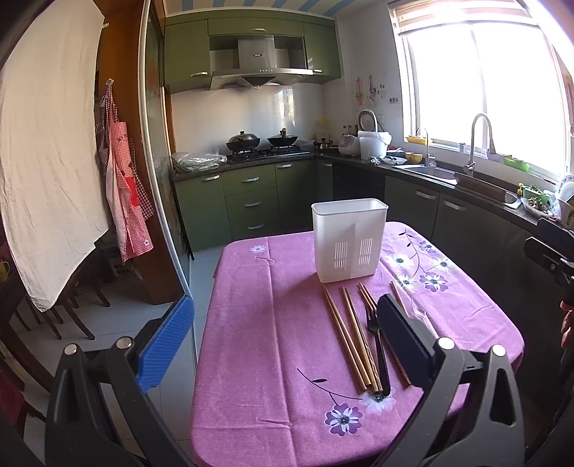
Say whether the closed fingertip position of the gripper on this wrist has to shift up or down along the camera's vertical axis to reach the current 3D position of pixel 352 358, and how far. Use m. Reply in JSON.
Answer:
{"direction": "down", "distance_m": 0.147}

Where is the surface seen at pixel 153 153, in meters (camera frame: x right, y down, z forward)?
(-0.831, -0.522, 1.150)

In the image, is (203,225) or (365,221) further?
(203,225)

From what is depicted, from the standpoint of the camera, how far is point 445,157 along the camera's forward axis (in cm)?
121.2

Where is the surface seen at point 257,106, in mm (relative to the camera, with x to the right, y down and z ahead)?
(-295, -1381, 2071)

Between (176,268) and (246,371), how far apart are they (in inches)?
47.11

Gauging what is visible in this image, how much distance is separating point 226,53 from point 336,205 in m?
2.340

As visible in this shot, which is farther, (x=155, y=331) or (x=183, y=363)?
(x=183, y=363)

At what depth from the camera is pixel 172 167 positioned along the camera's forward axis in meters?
1.670

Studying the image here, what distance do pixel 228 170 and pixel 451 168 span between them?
173.8cm

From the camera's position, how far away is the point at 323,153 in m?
1.904

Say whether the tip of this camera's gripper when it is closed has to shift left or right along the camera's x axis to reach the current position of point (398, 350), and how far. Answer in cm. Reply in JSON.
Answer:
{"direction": "right", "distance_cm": 5.1}

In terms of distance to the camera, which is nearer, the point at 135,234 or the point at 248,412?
the point at 248,412

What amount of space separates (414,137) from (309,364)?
180.6cm

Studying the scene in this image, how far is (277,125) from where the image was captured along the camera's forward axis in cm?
223.2

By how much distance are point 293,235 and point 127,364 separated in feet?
2.030

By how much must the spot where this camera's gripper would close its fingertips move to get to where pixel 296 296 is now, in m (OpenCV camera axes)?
(0.023, 0.085, 0.297)

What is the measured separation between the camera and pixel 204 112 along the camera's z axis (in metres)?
1.899

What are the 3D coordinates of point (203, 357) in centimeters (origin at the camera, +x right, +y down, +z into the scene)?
(-13.1, 19.7, 30.1)

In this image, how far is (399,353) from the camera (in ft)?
0.258

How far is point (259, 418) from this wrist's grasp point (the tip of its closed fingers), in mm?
217

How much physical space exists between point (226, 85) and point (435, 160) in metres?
2.024

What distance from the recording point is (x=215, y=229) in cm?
191.2

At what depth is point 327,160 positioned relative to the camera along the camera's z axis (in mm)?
1769

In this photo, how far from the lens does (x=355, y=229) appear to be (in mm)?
397

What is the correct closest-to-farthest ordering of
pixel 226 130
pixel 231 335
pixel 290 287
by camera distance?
pixel 231 335 < pixel 290 287 < pixel 226 130

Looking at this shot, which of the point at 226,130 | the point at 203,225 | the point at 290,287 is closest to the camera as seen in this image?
the point at 290,287
